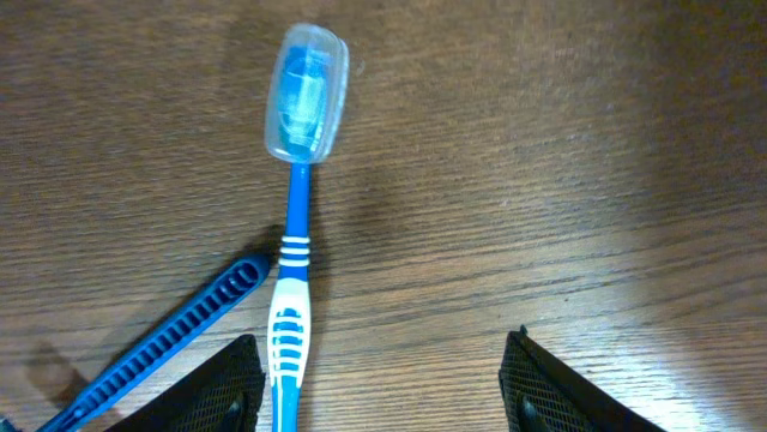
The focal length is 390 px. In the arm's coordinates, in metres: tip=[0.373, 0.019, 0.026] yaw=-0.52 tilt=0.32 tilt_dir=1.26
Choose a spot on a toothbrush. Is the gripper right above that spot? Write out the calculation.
Toothbrush: at (291, 299)
Where the gripper would land: (388, 301)
Offset right in the image ≈ -0.029 m
Offset up in the image ≈ 0.004 m
Image right, in the arm's axes = (cos(yaw), sin(yaw)) = (cos(-0.52), sin(-0.52)) = (0.868, -0.497)
Image up, in the arm's axes = (-sin(yaw), cos(yaw)) = (0.497, 0.868)
Move = offset right · image right + offset up · image up = -0.029 · (0.868, -0.497) + 0.004 · (0.497, 0.868) = (-0.023, 0.018) m
Goal = tip + move = (0.373, 0.019) + (-0.023, 0.018) = (0.350, 0.037) m
Distance to move = √((-0.023)² + 0.018²) = 0.029 m
Lined up (within 0.02 m)? 0.029 ≥ 0.02, so no
